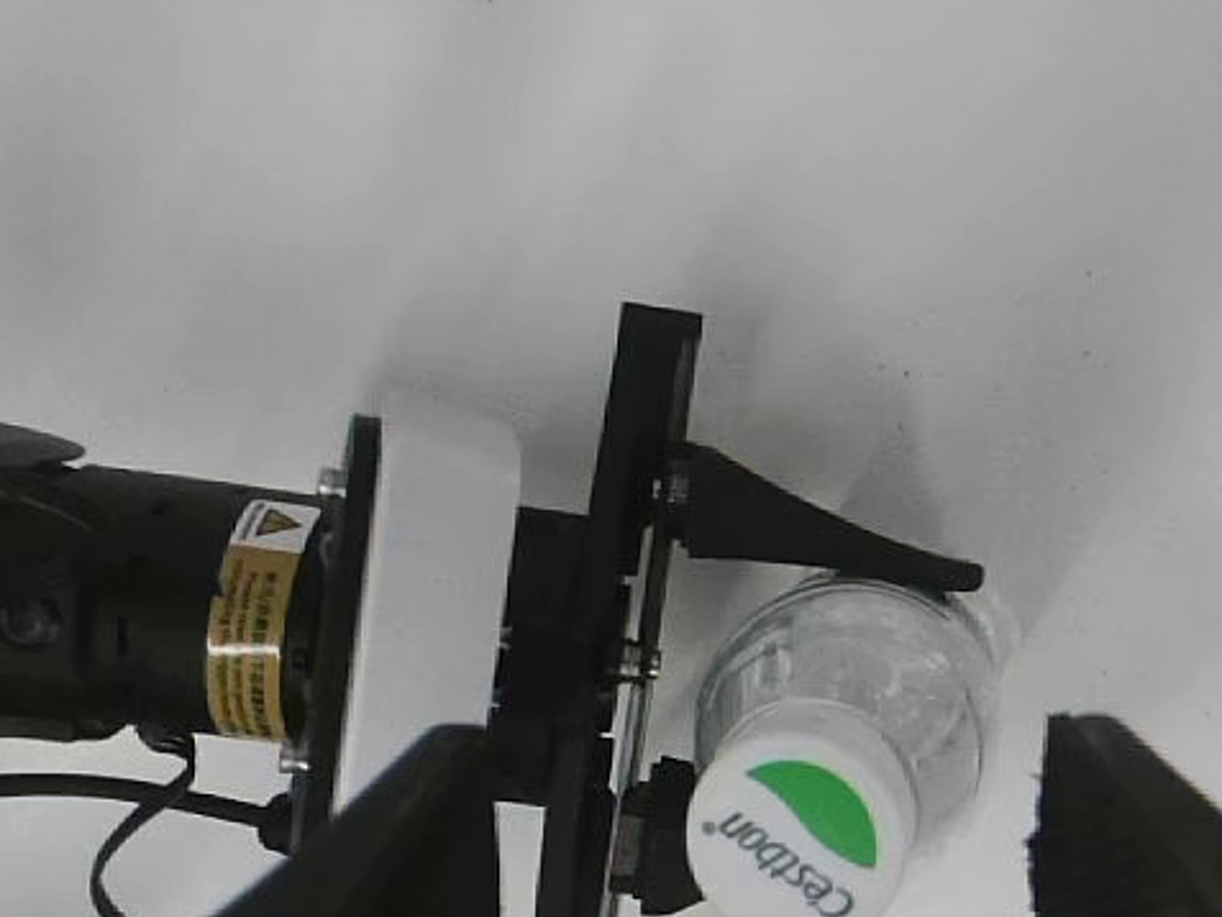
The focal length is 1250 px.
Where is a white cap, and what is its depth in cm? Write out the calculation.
Location: (805, 800)
Opposite edges: (698, 787), (905, 856)
Size in the image = sqrt((905 - 698)^2 + (856 - 787)^2) = 218 px
Actual size ≈ 3.1 cm
Depth = focal length * actual size / size in the image = 1250 * 3.1 / 218 = 17.8 cm
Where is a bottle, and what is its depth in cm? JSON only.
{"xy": [844, 731], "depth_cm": 18.0}
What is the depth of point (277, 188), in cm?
37.1
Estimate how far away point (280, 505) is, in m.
0.27
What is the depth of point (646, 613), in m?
0.28
